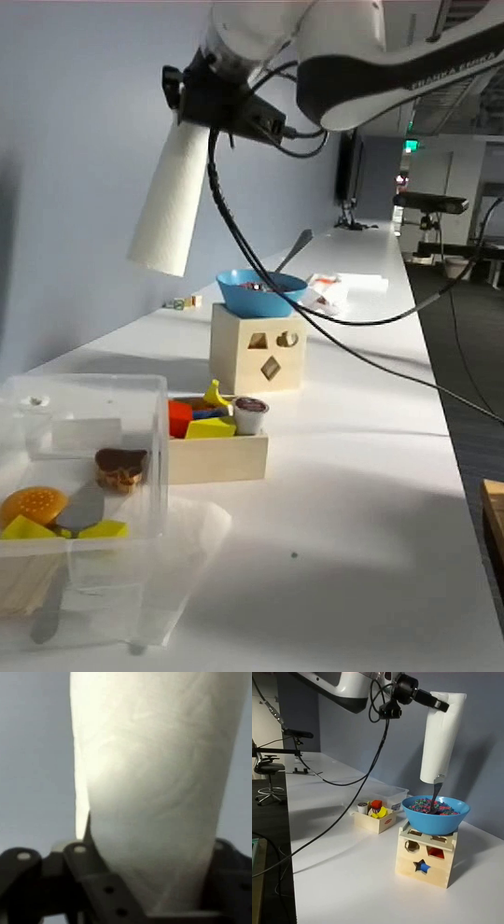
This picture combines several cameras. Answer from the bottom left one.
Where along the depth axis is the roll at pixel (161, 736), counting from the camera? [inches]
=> 4.8 inches
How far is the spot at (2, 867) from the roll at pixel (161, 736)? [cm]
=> 6.5 centimeters
